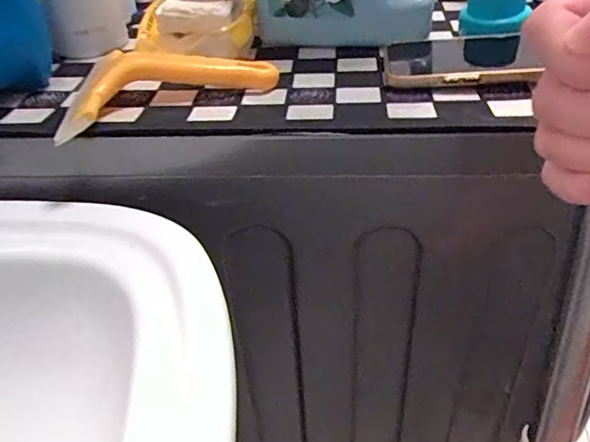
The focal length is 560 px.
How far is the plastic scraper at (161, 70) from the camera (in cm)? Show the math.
Opposite edges: (55, 134), (279, 74)
Physical size ≈ 17.2 cm
Size in the image = √((279 − 55)² + (134 − 74)²) = 232 px
Depth = focal length × physical size / size in the image = 560 × 17.2 / 232 = 41.5 cm
